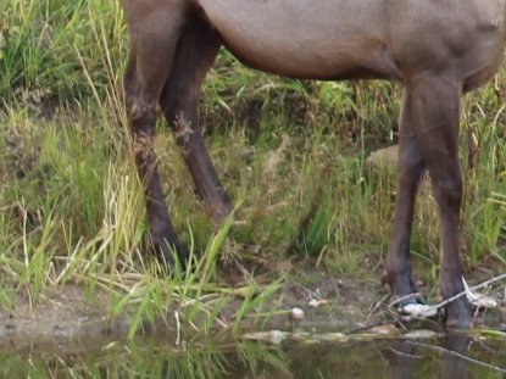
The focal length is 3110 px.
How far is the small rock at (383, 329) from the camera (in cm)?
1298.1
